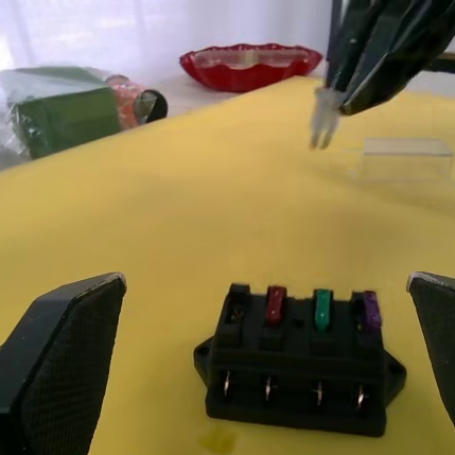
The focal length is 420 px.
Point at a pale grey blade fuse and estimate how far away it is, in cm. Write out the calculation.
Position in the image: (321, 119)
Edges: (311, 116), (338, 121)
Size in pixels = sqrt((338 - 311)^2 + (121 - 116)^2) = 27 px
True size: about 1.0 cm
Distance = focal length * true size / size in pixels = 420 * 1.0 / 27 = 15.6 cm
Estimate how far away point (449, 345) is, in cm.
8.5
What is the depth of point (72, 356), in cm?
7.1
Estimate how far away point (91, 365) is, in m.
0.079
